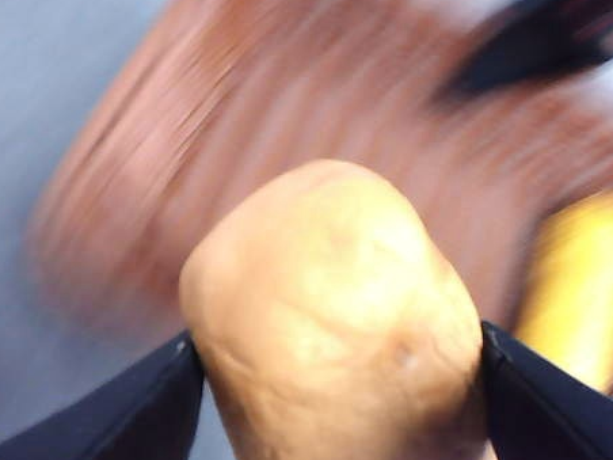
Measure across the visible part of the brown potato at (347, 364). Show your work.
Physical span: about 5.2 cm
Endpoints: (219, 411), (478, 316)
Span in pixels = sqrt((478 - 219)^2 + (411 - 316)^2) = 276 px
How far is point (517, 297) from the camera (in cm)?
36.0
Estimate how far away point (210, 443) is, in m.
0.345
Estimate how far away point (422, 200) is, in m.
0.366
